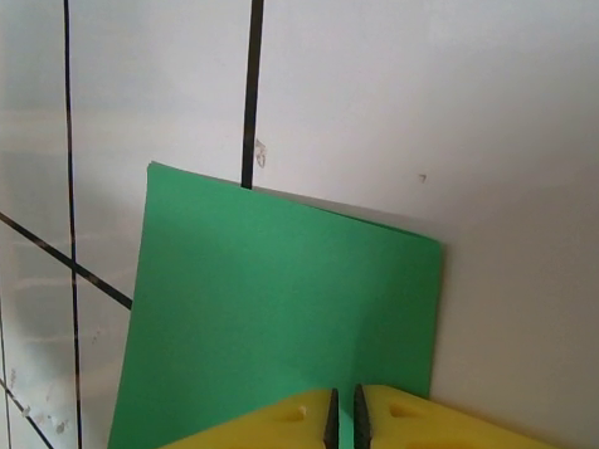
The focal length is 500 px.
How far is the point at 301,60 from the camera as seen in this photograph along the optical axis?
9.7 centimetres

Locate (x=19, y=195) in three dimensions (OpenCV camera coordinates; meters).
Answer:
(-0.123, -0.013, 0.228)

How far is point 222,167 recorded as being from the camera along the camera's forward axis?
0.119 metres

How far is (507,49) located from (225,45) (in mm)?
66

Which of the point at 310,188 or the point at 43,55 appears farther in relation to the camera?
the point at 43,55

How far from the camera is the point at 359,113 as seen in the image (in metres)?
0.088

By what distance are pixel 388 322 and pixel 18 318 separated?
0.227 meters

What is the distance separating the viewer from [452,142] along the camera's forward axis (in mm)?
76

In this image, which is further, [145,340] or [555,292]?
[145,340]

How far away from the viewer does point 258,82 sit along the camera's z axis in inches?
4.19

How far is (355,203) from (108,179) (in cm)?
10.1

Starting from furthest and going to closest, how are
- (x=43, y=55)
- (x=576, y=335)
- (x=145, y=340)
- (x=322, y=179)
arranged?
(x=43, y=55)
(x=145, y=340)
(x=322, y=179)
(x=576, y=335)

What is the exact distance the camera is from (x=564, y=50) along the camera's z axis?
0.206 ft

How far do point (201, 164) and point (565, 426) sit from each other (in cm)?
9.5

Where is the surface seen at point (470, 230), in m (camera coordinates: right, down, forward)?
(0.026, 0.001, 0.075)

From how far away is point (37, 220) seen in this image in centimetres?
21.5

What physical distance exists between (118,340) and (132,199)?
51 mm

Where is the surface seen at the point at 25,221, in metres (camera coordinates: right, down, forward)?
(-0.119, -0.001, 0.226)

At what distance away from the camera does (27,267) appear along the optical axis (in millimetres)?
232

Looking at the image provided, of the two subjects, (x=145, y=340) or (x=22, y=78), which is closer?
(x=145, y=340)

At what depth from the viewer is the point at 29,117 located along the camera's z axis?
208 mm

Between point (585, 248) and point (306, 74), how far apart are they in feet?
0.193

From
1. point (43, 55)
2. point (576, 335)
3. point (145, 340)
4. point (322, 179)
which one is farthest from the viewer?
point (43, 55)
